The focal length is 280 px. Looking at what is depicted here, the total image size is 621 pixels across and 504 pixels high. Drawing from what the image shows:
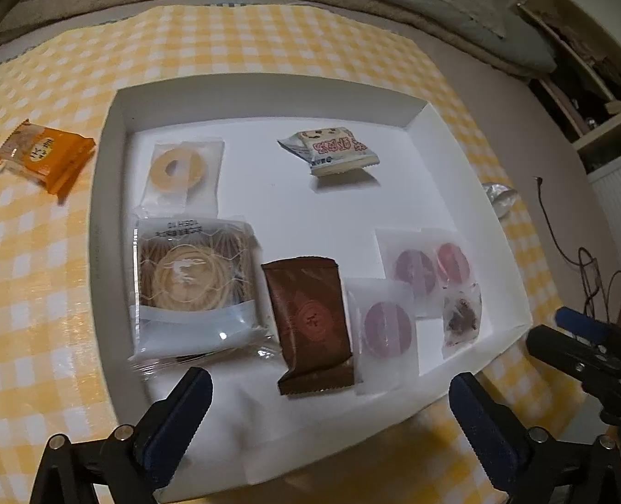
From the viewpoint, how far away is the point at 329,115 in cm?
25.8

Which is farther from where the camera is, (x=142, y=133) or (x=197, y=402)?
(x=142, y=133)

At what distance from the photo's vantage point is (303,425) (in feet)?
0.510

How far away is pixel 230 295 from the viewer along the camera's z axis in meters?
0.142

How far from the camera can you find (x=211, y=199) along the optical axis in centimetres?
19.3

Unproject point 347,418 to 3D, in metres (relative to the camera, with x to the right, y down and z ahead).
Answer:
(0.022, 0.103, 0.162)

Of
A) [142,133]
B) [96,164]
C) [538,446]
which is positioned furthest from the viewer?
[142,133]

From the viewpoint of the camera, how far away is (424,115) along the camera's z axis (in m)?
0.281

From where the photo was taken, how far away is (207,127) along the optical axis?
216mm

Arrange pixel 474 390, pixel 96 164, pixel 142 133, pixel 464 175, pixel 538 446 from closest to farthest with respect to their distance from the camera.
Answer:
pixel 538 446
pixel 474 390
pixel 96 164
pixel 142 133
pixel 464 175

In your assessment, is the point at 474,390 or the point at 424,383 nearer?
the point at 474,390

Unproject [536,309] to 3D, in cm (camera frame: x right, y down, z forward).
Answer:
(27.9, 6.1, 28.3)

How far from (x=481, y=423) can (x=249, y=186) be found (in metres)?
0.197

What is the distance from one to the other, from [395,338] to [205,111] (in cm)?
22.8

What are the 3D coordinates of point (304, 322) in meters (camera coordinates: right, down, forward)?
(-0.003, 0.040, 0.167)

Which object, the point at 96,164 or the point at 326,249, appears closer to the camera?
the point at 96,164

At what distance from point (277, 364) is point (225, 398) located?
0.038 meters

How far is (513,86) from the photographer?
76.8 cm

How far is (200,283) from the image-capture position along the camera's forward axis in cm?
13.9

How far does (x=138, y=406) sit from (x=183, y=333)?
0.050 meters

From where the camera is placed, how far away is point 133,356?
131 millimetres

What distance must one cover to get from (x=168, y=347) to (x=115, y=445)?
6.9 cm

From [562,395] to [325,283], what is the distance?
0.387 m
